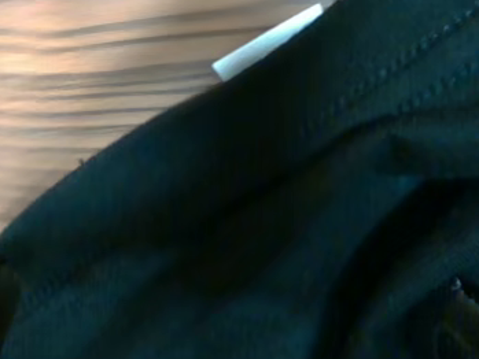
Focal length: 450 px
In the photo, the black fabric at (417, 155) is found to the right of the gripper.
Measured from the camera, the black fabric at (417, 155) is 9.5 centimetres away.
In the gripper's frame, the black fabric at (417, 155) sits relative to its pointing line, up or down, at 2.4 centimetres up.
